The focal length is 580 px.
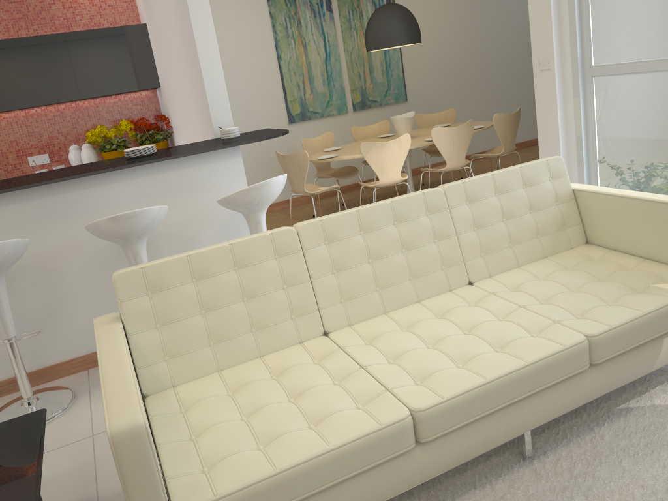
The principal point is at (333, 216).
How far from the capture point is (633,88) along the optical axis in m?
4.36

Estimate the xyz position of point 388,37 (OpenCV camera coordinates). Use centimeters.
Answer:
(55, -181, 585)

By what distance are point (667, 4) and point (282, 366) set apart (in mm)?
3633

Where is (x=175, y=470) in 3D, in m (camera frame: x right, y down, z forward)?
(-0.49, 0.79, 1.79)

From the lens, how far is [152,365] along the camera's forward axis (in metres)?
2.27

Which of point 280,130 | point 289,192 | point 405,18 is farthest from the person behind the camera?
point 289,192

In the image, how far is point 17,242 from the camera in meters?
2.93

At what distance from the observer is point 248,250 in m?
2.45

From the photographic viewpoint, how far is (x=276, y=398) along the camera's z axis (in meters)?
2.11

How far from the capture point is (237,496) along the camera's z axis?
166 cm

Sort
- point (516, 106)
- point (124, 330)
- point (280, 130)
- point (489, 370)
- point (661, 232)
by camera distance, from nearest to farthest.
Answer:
1. point (489, 370)
2. point (124, 330)
3. point (661, 232)
4. point (280, 130)
5. point (516, 106)

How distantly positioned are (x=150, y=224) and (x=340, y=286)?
122 cm

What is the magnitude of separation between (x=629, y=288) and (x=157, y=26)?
15.3 ft

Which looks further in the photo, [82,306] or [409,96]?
[409,96]

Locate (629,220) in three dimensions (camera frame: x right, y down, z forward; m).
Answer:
(1.45, 0.02, 2.84)

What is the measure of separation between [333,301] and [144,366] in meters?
0.83

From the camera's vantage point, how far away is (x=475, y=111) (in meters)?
8.32

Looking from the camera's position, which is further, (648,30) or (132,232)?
(648,30)

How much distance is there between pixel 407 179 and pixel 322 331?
415 cm

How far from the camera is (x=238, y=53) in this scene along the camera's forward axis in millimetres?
6801

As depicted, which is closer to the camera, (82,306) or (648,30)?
(82,306)

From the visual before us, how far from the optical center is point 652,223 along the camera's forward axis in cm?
272

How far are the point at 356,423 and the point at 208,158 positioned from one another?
232 cm
